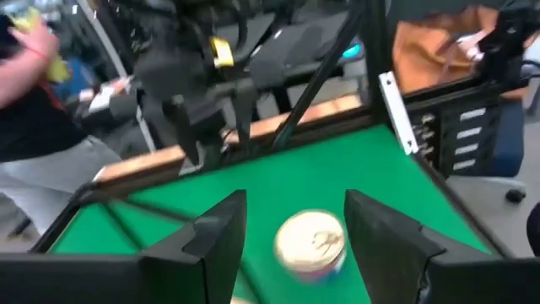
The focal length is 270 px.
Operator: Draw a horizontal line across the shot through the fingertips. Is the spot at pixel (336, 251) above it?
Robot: No.
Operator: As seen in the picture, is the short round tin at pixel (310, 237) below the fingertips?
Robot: Yes.
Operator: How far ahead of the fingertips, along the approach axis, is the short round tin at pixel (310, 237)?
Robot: Around 17.9 centimetres to go.
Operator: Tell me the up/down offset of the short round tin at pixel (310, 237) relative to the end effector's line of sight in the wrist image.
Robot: That's 15.1 centimetres down, gripper frame.
